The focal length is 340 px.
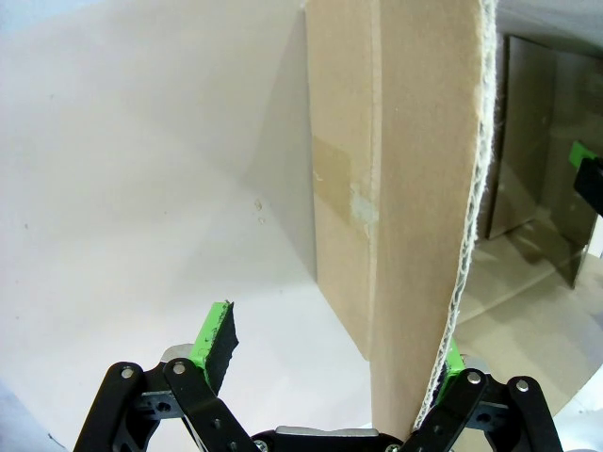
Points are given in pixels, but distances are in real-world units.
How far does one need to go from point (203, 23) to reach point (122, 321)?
0.840 ft

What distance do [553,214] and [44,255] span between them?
1.856 ft

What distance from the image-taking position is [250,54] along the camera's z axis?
21.9 centimetres

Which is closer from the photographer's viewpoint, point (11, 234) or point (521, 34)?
point (11, 234)

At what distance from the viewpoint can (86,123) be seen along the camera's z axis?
0.198 metres

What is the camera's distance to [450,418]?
7.3 centimetres

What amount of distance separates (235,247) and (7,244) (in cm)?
20.2

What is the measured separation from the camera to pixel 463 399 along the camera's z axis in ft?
0.262

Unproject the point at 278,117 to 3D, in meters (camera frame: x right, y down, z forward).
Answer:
(-0.018, -0.086, 0.248)

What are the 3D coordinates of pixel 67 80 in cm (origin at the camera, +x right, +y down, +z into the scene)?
(-16.2, -10.4, 18.0)

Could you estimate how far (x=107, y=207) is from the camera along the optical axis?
0.229 meters

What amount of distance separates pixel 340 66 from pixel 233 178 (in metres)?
0.123

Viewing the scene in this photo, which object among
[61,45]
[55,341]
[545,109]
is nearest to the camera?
[61,45]

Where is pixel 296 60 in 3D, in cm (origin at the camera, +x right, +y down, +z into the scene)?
(-0.4, -12.7, 23.2)

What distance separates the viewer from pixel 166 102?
214mm

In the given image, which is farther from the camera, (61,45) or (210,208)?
(210,208)

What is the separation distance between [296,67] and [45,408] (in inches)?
17.64

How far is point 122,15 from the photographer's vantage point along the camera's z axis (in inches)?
6.89

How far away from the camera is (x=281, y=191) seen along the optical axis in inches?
10.83

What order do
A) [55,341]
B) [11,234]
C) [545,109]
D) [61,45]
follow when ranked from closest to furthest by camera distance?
[61,45], [11,234], [55,341], [545,109]

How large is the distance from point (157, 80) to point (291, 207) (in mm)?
147

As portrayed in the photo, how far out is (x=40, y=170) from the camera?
0.646 feet
